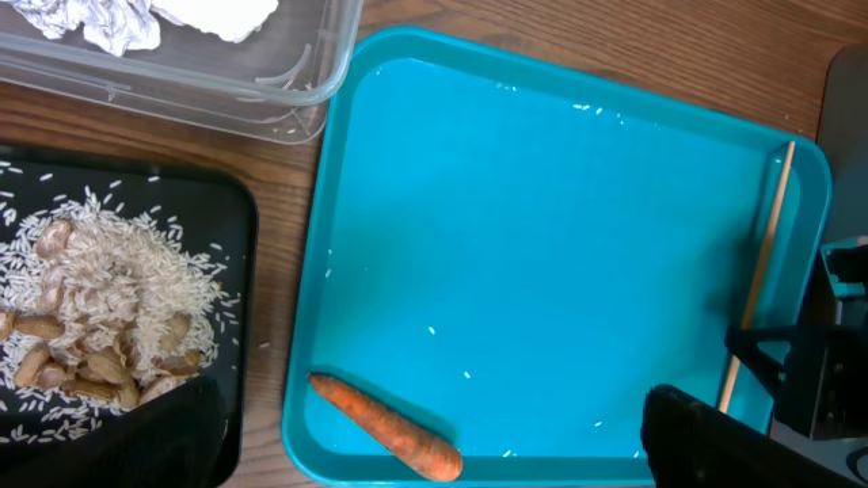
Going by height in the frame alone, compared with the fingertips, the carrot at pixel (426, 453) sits lower.
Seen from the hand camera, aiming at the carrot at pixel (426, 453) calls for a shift down.
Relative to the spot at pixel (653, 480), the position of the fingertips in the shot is higher.
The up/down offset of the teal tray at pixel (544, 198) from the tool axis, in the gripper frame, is 1.5 inches down.
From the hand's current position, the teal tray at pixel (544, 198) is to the right.
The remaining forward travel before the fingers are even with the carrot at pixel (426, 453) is 5.3 inches.
